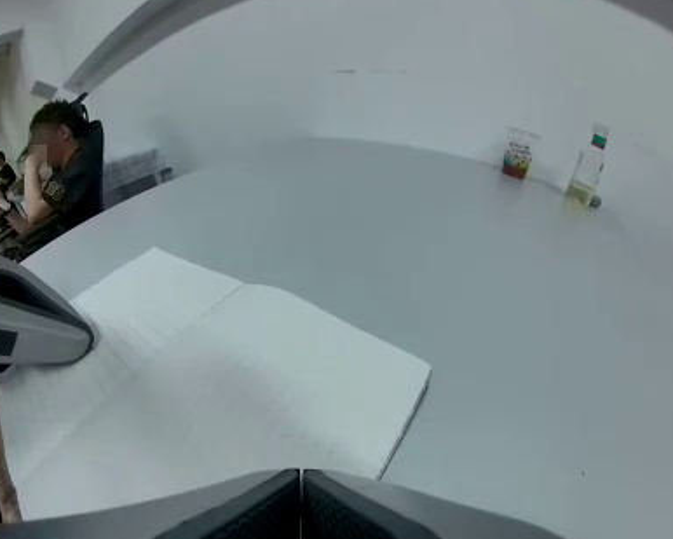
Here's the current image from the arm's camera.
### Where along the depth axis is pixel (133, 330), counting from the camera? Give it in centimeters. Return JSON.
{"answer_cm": 15.8}

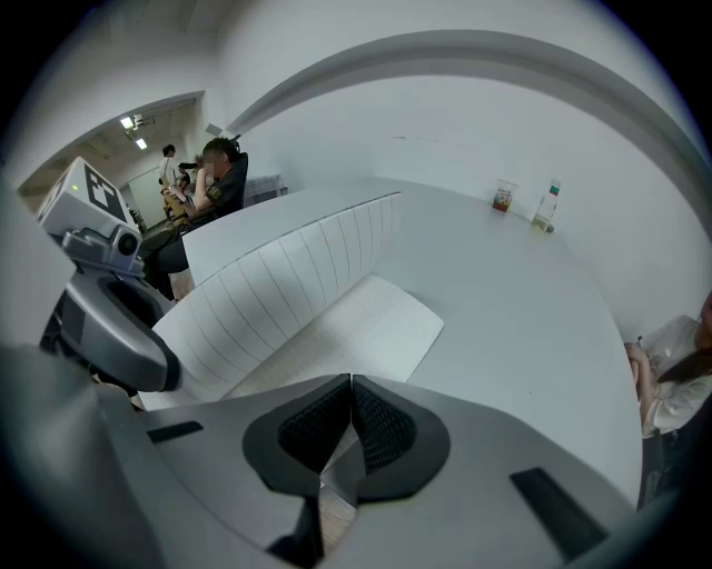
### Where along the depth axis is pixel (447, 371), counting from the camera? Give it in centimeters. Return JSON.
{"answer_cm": 10.8}

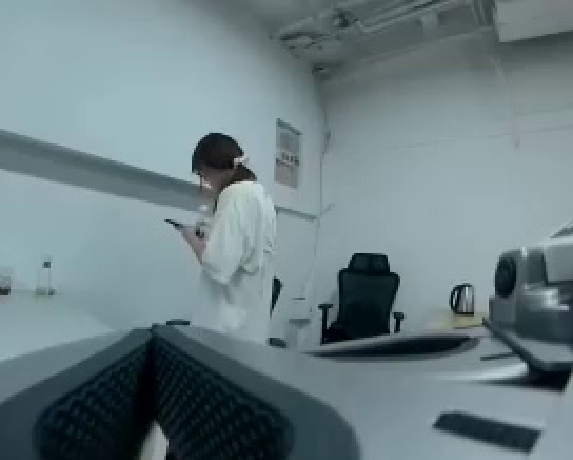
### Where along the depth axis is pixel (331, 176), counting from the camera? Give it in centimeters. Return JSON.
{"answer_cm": 353.8}

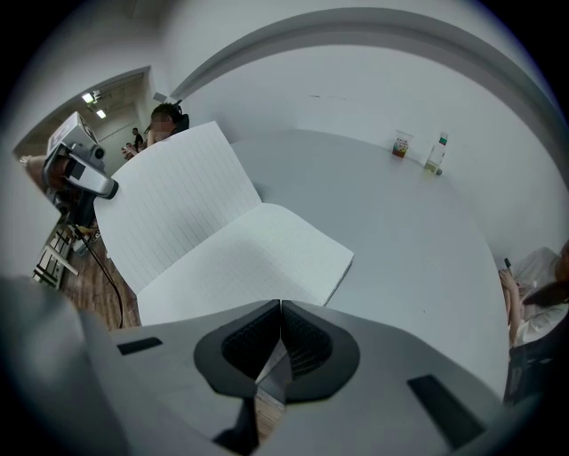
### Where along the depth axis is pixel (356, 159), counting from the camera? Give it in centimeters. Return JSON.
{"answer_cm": 34.9}

